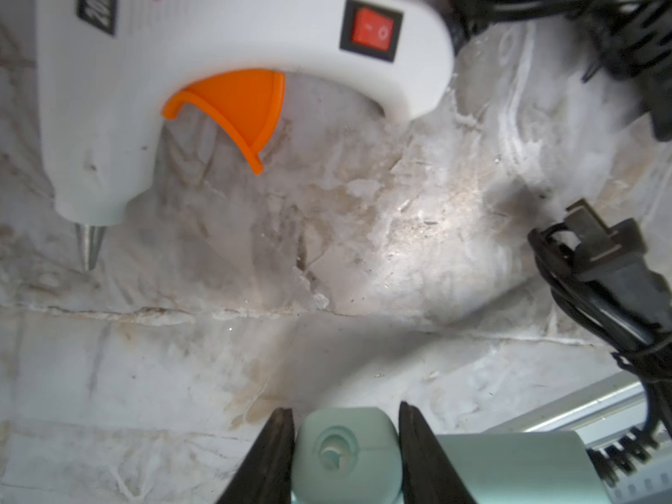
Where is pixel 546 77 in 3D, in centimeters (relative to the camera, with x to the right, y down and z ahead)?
(7.3, -5.7, 9.7)

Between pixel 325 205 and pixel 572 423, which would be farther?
pixel 572 423

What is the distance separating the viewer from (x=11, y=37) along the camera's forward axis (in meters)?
0.096

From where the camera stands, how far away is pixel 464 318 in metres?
0.138

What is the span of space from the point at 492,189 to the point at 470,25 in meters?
0.054

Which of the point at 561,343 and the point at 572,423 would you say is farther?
the point at 572,423

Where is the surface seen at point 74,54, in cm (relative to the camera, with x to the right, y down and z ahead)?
(-6.9, -4.9, 7.9)

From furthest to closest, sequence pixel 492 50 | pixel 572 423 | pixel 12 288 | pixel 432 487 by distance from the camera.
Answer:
pixel 572 423
pixel 12 288
pixel 492 50
pixel 432 487

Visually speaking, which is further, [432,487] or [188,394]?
[188,394]

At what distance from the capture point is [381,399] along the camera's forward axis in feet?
0.526

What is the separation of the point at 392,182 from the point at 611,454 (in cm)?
11.9

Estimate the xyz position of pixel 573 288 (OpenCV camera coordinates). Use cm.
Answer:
(8.4, 1.2, 9.6)

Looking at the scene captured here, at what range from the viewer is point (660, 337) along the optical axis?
0.088m

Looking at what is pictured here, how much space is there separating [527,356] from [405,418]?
4.18 inches

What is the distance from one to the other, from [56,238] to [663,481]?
1.317ft

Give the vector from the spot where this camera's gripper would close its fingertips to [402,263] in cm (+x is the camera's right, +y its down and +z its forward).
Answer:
(2.6, -4.9, 3.3)

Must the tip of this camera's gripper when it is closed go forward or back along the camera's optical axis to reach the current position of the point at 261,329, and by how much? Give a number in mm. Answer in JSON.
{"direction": "forward", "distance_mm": 48}

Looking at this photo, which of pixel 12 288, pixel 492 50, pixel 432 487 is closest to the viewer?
pixel 432 487

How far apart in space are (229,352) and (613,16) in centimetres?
18.7

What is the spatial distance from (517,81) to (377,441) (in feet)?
0.386

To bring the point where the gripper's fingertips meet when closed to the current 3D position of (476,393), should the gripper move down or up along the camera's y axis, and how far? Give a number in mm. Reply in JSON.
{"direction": "down", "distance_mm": 23}

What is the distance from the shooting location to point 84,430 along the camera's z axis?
17.1cm

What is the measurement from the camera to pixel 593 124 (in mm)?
103

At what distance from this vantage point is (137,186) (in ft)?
0.335

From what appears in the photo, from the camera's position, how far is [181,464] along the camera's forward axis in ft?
0.605

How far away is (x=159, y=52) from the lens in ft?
0.261

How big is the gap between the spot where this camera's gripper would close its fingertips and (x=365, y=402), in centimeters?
7.5
